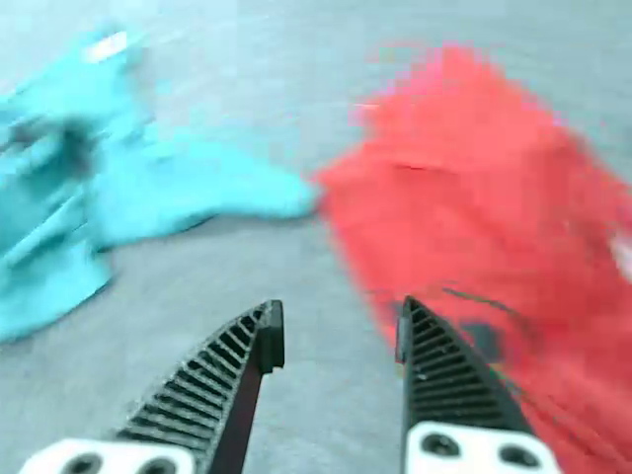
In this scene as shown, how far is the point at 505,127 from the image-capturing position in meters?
0.317

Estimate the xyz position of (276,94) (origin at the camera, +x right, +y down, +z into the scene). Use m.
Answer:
(-0.022, -0.106, 0.342)

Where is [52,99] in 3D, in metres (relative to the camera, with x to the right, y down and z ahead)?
(-0.200, -0.106, 0.357)

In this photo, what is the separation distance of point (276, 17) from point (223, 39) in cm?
4.6

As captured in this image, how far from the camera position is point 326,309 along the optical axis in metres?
0.291

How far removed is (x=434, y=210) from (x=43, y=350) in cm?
27.8

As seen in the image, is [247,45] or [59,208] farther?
[247,45]

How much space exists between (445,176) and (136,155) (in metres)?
0.226

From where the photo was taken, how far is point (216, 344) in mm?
106

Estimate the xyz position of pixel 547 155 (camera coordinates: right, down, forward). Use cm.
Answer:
(16.5, -5.3, 30.8)

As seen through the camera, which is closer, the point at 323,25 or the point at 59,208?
the point at 59,208

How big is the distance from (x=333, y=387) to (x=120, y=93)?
0.273m

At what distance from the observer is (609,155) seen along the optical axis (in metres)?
0.305

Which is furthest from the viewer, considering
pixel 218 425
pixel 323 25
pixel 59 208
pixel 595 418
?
pixel 323 25

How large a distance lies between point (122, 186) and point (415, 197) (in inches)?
8.26

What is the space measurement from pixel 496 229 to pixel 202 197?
0.197m

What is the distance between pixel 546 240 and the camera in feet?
0.960

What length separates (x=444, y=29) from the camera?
0.345m

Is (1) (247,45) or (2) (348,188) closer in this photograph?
(2) (348,188)

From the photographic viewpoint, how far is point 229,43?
1.182ft

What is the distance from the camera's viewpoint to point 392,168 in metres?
0.315

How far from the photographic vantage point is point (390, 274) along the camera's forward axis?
0.294 m

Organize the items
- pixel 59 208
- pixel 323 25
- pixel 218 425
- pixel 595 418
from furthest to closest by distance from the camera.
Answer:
pixel 323 25 → pixel 59 208 → pixel 595 418 → pixel 218 425
